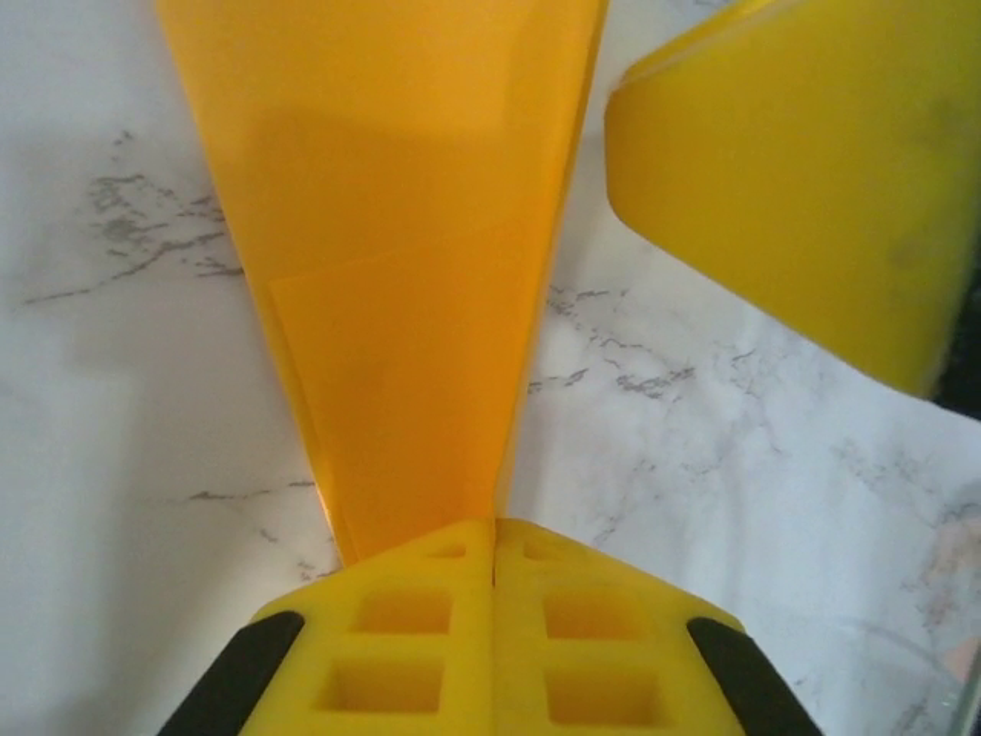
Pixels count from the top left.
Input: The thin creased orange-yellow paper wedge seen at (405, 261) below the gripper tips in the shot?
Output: No.
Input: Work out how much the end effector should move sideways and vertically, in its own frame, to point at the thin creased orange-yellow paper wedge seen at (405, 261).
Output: Left 1.4 cm and up 4.1 cm.
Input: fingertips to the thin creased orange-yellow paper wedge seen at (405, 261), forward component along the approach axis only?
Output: Roughly 2.0 cm.
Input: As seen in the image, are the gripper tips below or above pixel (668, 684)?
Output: Above.
